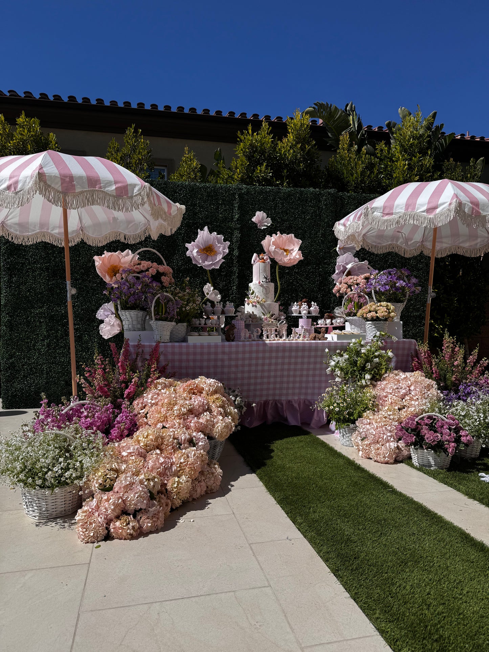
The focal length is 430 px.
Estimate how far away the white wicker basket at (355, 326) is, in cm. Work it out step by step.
Edge pixels: (345, 326), (365, 326)
Actual size ~ 24.1 cm
Apparent size = 365 - 345 = 20 px
Depth = focal length * actual size / apparent size = 430 * 24.1 / 20 = 518.1 cm
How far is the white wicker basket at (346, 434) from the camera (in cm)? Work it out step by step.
Edge pixels: (350, 424), (350, 447)
Actual size ~ 23.2 cm
Apparent size = 447 - 424 = 23 px
Depth = focal length * actual size / apparent size = 430 * 23.2 / 23 = 433.7 cm
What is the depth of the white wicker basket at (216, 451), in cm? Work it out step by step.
Edge pixels: (215, 438), (215, 460)
Actual size ~ 18.5 cm
Apparent size = 460 - 438 = 22 px
Depth = focal length * actual size / apparent size = 430 * 18.5 / 22 = 361.6 cm
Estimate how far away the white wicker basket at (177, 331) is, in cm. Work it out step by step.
Edge pixels: (178, 323), (178, 341)
Actual size ~ 19.9 cm
Apparent size = 341 - 323 = 18 px
Depth = focal length * actual size / apparent size = 430 * 19.9 / 18 = 475.4 cm
